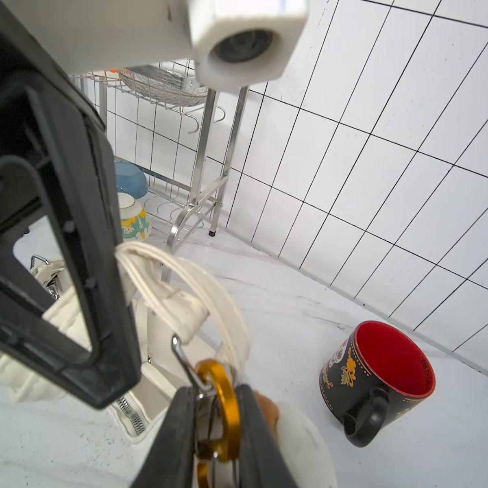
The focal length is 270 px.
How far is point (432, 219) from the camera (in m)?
0.48
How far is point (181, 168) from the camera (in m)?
0.72
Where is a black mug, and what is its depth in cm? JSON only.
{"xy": [361, 387], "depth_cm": 35.2}
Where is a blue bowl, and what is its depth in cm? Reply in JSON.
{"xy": [136, 184], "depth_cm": 59.8}
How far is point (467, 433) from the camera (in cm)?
42.1
